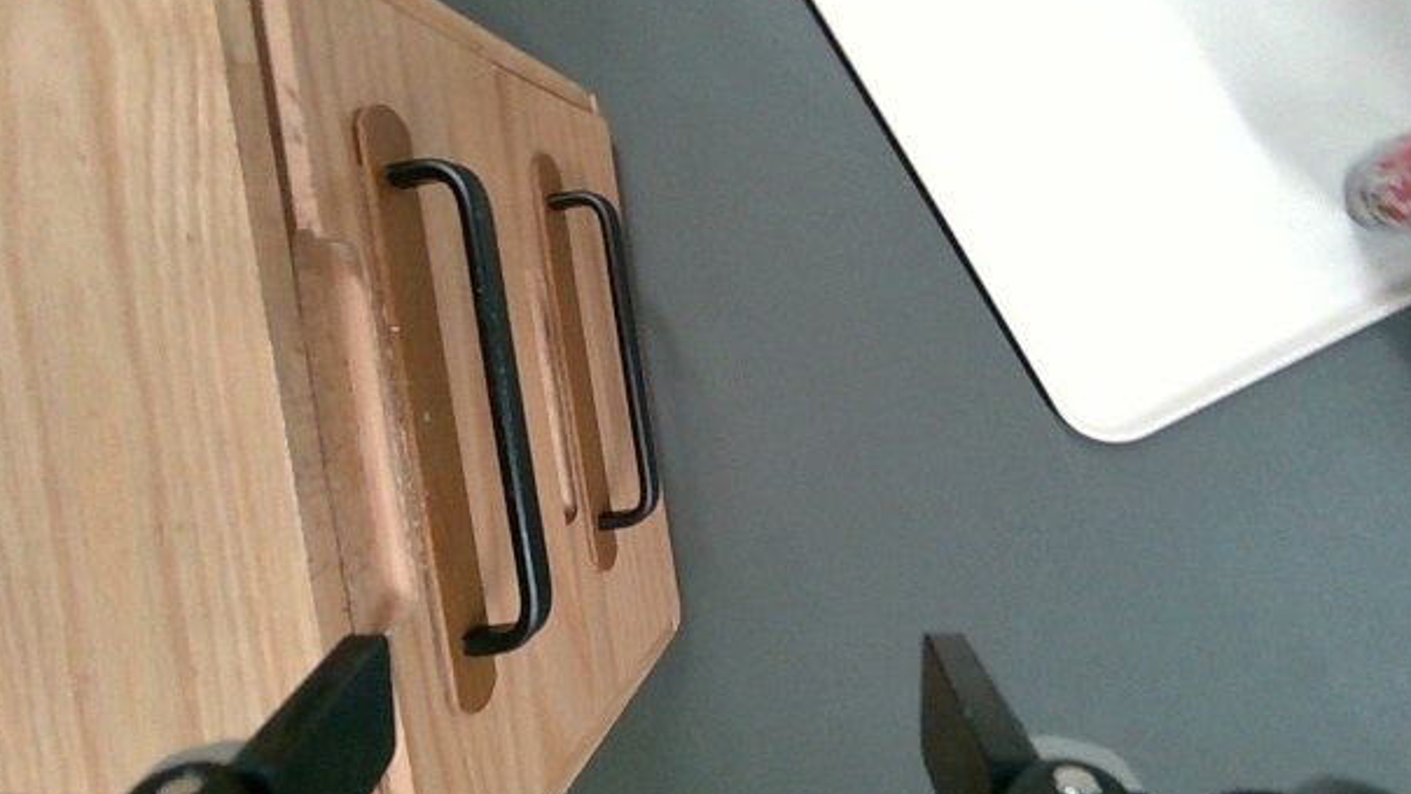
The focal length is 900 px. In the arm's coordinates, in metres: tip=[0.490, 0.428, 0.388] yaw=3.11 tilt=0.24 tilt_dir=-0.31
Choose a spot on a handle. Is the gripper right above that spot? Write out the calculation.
Handle: pixel (405, 176)
Where the gripper would land: (846, 385)
Gap right in the image ≈ -0.121 m
Gap up in the image ≈ 0.101 m
Image right, in the arm's axes = (cos(yaw), sin(yaw)) = (cos(3.11), sin(3.11)) = (-1.000, 0.032)
Image up, in the arm's axes = (-sin(yaw), cos(yaw)) = (-0.032, -1.000)
Move = gap right · image right + gap up · image up = -0.121 · (-1.000, 0.032) + 0.101 · (-0.032, -1.000) = (0.118, -0.105) m
Target = tip + move = (0.490, 0.428) + (0.118, -0.105) = (0.608, 0.323) m
Length of the move = √(0.118² + (-0.105)²) = 0.158 m
Lined up (within 0.02 m)? 0.158 ≥ 0.02, so no
